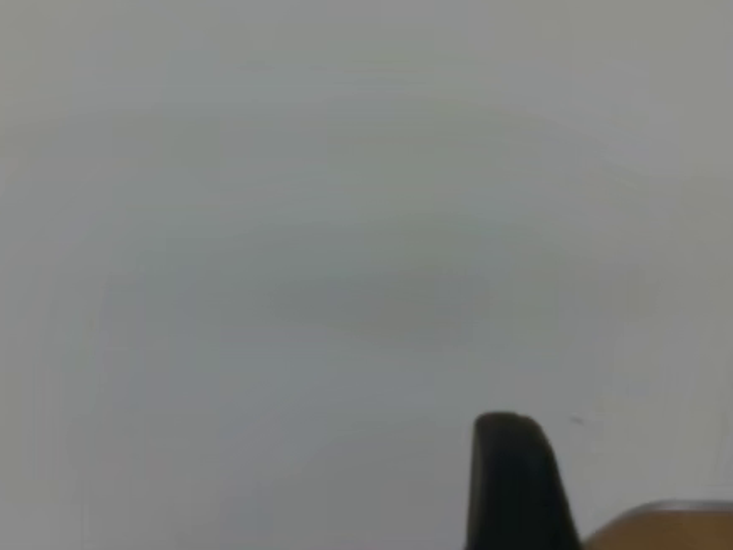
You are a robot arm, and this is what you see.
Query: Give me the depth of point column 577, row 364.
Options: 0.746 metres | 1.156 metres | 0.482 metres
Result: 0.482 metres
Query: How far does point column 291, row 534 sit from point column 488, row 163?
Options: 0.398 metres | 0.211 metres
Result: 0.211 metres
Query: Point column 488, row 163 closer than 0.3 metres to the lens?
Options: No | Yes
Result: No
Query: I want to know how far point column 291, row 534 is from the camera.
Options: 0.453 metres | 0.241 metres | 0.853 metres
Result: 0.453 metres
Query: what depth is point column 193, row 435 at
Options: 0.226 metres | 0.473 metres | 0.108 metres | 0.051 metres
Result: 0.473 metres
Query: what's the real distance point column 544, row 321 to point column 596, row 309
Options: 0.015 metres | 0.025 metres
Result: 0.025 metres
